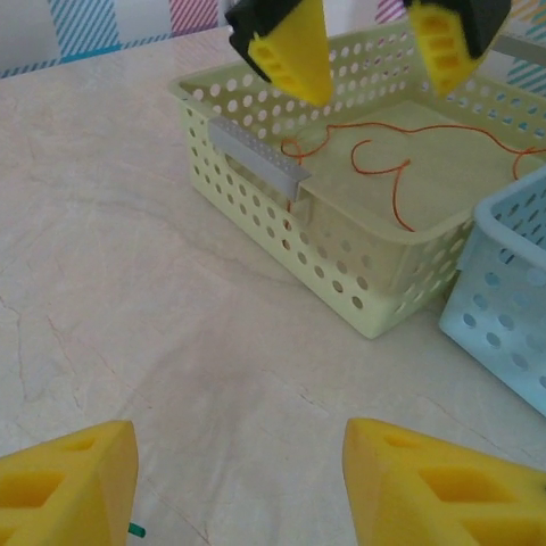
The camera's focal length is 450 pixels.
(1) gripper axis vs the yellow basket seen at (340, 239): inside 1 inch? Reply YES or NO.
Solution: NO.
(2) Tell me whether the jaws would still fall short of the blue basket seen at (524, 306) once pushed 9 inches along their axis. Reply YES or NO.
Solution: NO.
(3) If the gripper were to line up with the blue basket seen at (524, 306), would it shift left or right?
Solution: Right.
(4) What is the distance between the camera and the yellow basket seen at (340, 239)?
Solution: 8.8 inches.
